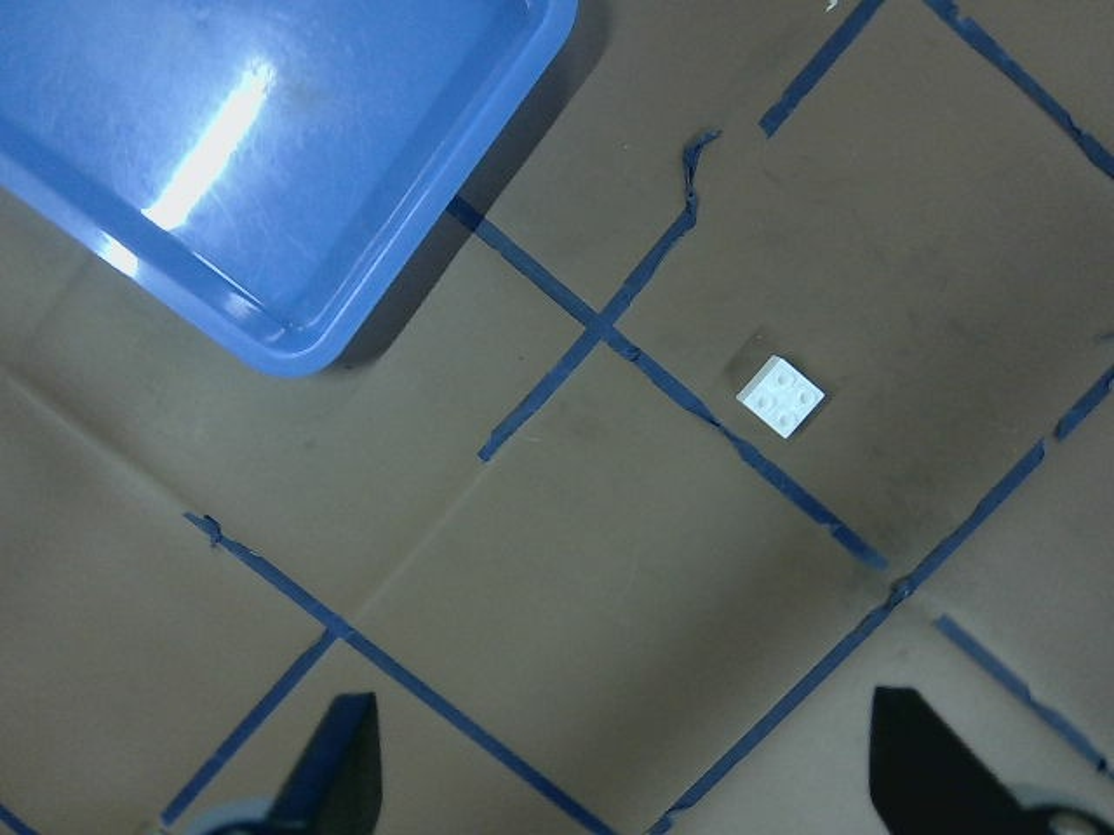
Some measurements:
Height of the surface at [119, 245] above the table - 29 millimetres.
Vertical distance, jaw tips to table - 305 millimetres.
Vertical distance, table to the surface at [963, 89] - 0 millimetres.
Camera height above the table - 451 millimetres.
